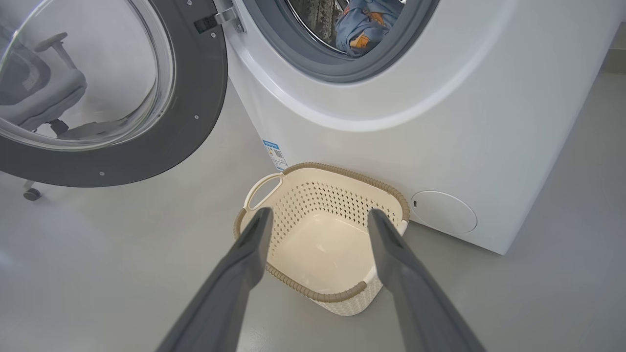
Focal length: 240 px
Of the point at (358, 43) and the basket at (341, 173), nearest the camera position is the point at (358, 43).
Measured from the camera, the drum at (321, 19) is 23 in away.
In this photo, of the point at (464, 107) and the point at (560, 239), the more distant one is the point at (560, 239).
From the viewpoint of this photo, the point at (400, 34) is 11 in away.
From the lens, the point at (356, 224) is about 22 in away.
In this image, the depth of the point at (313, 60) is roughly 16 in.
